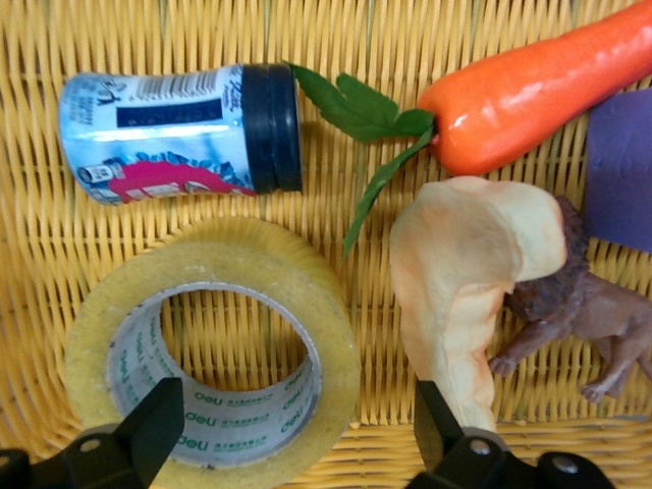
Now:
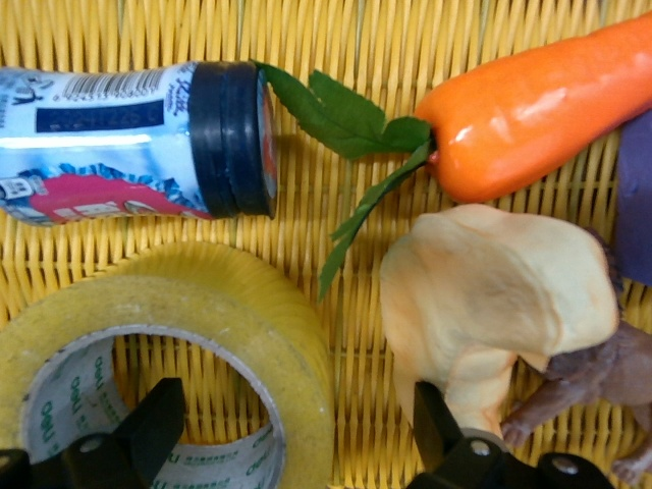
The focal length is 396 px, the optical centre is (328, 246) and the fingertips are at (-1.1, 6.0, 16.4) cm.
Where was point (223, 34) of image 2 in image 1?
[253, 36]
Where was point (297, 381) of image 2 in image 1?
[331, 324]
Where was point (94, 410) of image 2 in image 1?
[152, 361]
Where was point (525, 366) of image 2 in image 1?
[510, 312]
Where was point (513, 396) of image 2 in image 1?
[502, 341]
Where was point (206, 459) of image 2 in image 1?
[245, 402]
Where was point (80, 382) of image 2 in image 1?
[142, 337]
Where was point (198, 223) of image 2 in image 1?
[232, 201]
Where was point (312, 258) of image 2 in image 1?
[331, 228]
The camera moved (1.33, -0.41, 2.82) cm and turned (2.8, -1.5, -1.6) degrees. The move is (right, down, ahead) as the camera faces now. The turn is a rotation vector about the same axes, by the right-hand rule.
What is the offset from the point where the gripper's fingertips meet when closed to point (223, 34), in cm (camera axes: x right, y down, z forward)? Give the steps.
In image 1: (253, 36)
Lens distortion: small
With the camera's turn undone = (253, 36) rotated by (-2.8, 1.5, 1.6) degrees = (271, 59)
Shift in x = 271 − 223 = 48 px
Pixels from centre = 271 − 328 = -57 px
Depth = (focal length × move right − pixels from centre × move ahead) / shift = (396 × 1.33 − (-57) × 2.82) / 48 = (526.68 − (-160.74)) / 48 = 687.42 / 48 = 14.3 cm
Right of the camera = (x − centre x) × depth / focal length = (223 − 328) × 14.3 / 396 = -3.8 cm
Down from the camera = (y − centre y) × depth / focal length = (34 − 246) × 14.3 / 396 = -7.7 cm
From the fingertips = (right, down, depth) − fingertips = (-3.8, -7.7, 14.3) − (-1.1, 6.0, 16.4) = (-2.7, -13.7, -2.1) cm
Would the fingertips close on that exact spot? no
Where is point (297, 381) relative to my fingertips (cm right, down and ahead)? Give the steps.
In image 1: (331, 324)
Lens distortion: small
With the camera's turn undone = (331, 324) rotated by (-2.8, 1.5, 1.6) degrees = (339, 345)
Shift in x = 339 − 297 = 42 px
Pixels from centre = 339 − 328 = 11 px
Depth = (focal length × move right − pixels from centre × move ahead) / shift = (396 × 1.33 − 11 × 2.82) / 42 = (526.68 − 31.02) / 42 = 495.66 / 42 = 11.8 cm
Right of the camera = (x − centre x) × depth / focal length = (297 − 328) × 11.8 / 396 = -0.9 cm
Down from the camera = (y − centre y) × depth / focal length = (381 − 246) × 11.8 / 396 = 4.0 cm
From the fingertips = (right, down, depth) − fingertips = (-0.9, 4.0, 11.8) − (-1.1, 6.0, 16.4) = (0.2, -2.0, -4.6) cm
Would the fingertips close on that exact spot? no
